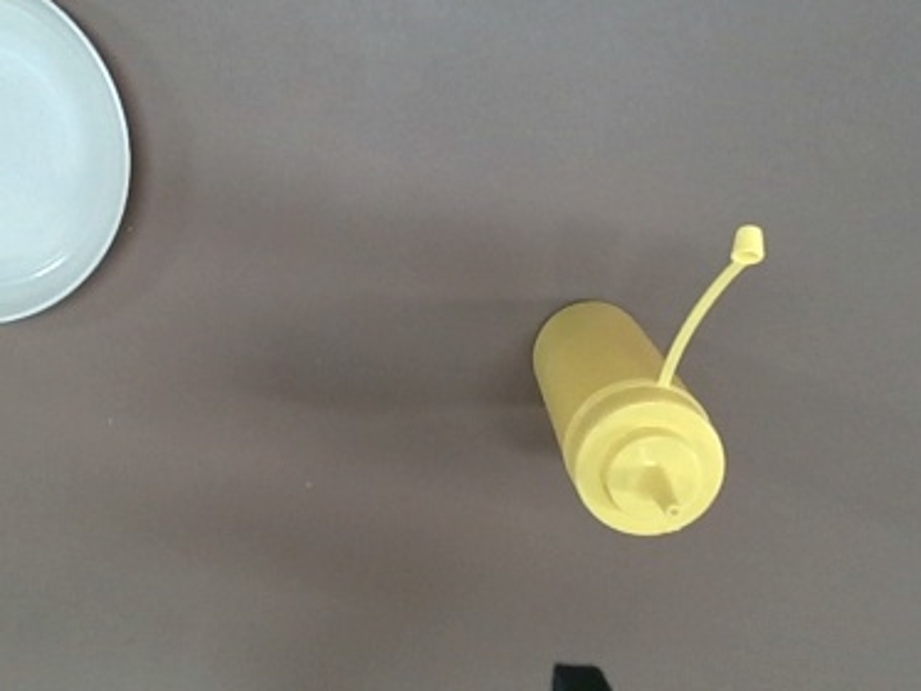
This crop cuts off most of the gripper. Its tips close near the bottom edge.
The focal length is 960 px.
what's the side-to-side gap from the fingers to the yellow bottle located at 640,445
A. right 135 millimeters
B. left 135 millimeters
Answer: A
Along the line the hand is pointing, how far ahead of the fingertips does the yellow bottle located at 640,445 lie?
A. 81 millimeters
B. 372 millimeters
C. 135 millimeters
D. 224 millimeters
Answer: D
